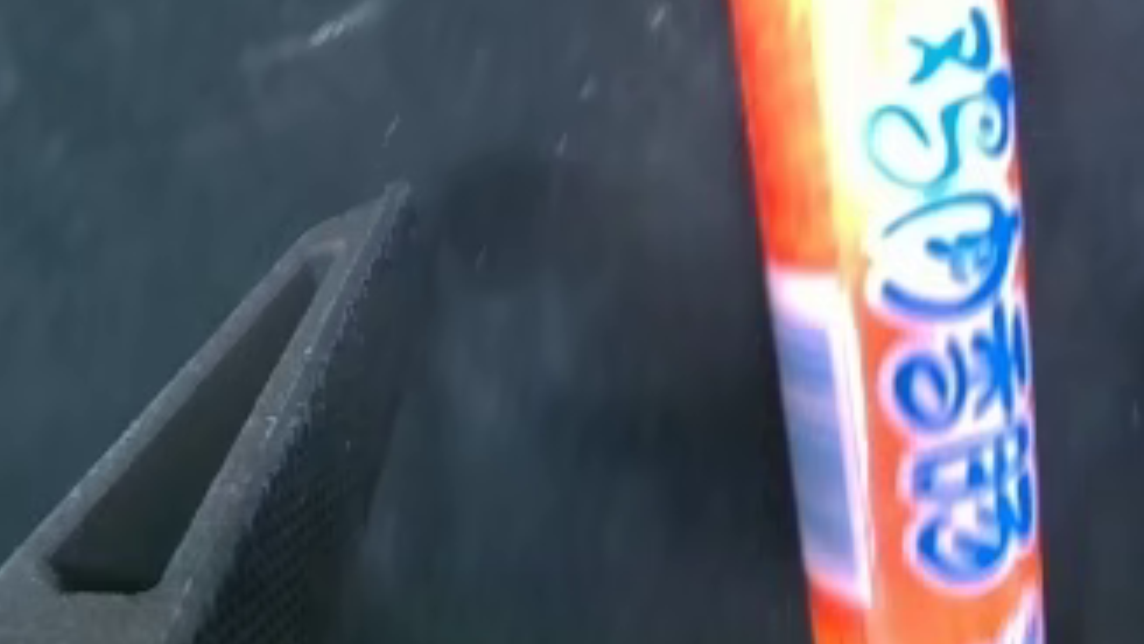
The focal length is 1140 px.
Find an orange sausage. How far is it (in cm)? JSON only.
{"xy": [886, 180], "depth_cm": 11.4}
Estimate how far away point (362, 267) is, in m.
0.109
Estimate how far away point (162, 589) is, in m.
0.077
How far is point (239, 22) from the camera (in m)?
0.125
